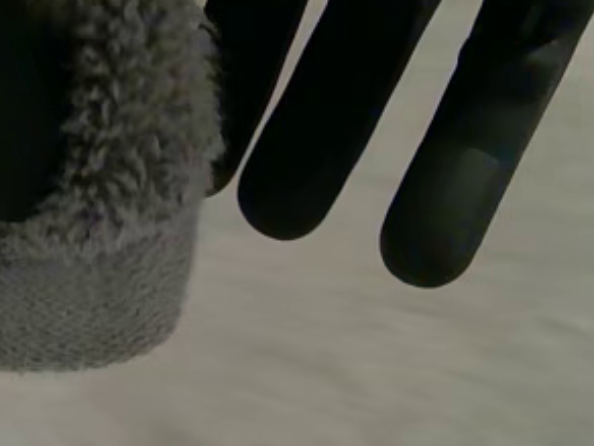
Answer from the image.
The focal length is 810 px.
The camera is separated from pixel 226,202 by 24.5 in.
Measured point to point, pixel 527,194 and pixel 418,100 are 4.1 in apart.
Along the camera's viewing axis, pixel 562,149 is 23.4 in out.
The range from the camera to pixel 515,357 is 22.8 in.
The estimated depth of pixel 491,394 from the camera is 22.8 in.
